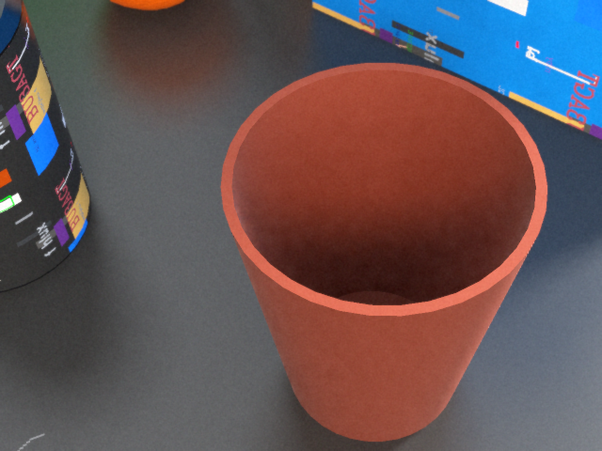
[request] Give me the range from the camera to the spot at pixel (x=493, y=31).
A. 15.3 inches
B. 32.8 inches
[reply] A.
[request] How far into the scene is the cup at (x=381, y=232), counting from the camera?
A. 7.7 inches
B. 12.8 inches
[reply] B.
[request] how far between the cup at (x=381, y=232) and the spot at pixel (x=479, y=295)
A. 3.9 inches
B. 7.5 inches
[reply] A.
